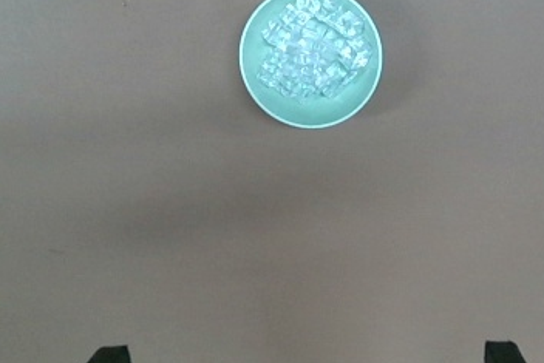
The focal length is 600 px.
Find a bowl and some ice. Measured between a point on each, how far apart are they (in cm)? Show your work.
Bowl: at (257, 82), depth ≈ 58.3 cm
Ice: at (309, 51), depth ≈ 58.4 cm
Gap across the image ≈ 5.9 cm
Depth gap = 58.4 - 58.3 = 0.1 cm
Total distance = √(gap across the image² + depth gap²) = √(5.9² + 0.1²) = 5.9 cm
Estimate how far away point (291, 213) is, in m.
0.654
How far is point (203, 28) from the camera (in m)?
0.610
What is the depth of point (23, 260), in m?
0.681
